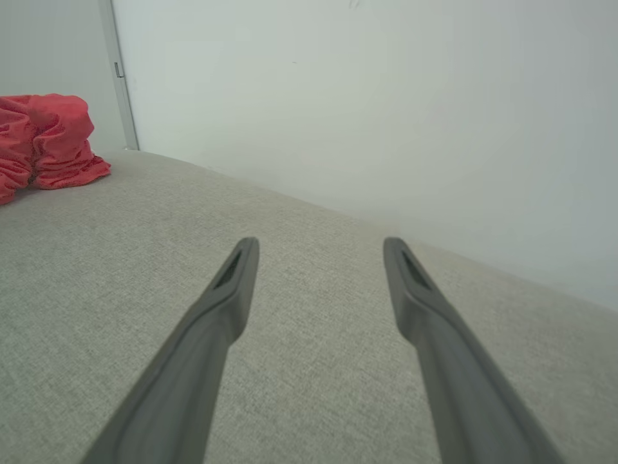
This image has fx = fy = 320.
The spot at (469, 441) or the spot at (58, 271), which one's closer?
The spot at (469, 441)
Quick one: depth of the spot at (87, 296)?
~0.221 m
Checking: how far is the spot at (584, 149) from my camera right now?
~0.373 m
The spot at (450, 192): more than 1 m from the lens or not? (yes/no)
No
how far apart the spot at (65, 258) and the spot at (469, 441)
~0.304 m
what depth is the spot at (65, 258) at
~0.255 m
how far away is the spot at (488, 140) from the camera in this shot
~0.427 m
